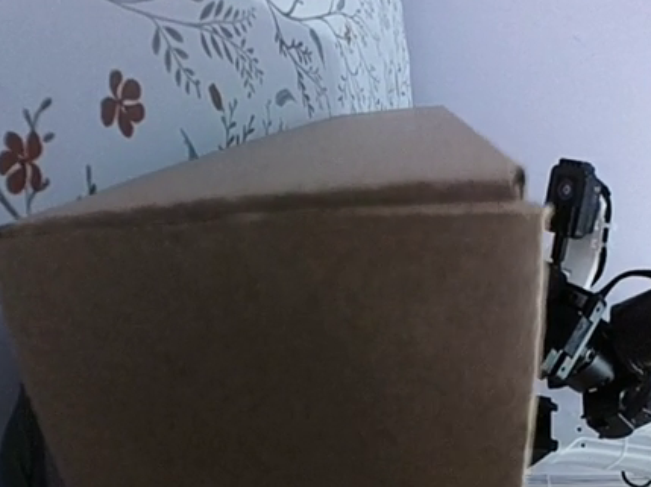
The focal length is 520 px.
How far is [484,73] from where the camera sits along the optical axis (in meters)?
0.629

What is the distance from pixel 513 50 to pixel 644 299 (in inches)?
15.86

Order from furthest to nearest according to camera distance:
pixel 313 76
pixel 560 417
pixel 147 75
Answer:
pixel 560 417, pixel 313 76, pixel 147 75

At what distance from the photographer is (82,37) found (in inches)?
4.00

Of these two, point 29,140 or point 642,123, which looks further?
point 642,123

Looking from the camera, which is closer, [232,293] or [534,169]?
[232,293]

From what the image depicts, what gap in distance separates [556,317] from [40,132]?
0.314 meters

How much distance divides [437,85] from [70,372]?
0.657 m

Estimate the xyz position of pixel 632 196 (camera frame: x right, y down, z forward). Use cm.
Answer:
(40.7, -6.7, 60.6)

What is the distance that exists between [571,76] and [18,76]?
662mm

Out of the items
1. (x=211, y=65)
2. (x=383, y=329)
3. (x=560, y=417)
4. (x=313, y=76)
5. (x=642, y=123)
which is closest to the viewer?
(x=383, y=329)

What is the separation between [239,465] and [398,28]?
568 millimetres

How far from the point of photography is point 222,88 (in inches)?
6.49

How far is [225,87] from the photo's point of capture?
168mm

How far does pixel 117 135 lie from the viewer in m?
0.115

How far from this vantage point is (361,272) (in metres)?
0.048

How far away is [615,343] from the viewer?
0.342 m

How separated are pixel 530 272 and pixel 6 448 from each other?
9.2cm

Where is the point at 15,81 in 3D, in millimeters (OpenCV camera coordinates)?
(-59, -32, 84)

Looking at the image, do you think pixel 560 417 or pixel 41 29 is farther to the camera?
pixel 560 417

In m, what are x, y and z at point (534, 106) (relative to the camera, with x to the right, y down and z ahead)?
(0.271, -0.180, 0.621)

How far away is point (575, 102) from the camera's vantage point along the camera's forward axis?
60.3 cm

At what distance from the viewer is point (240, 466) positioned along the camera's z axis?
5.7 cm
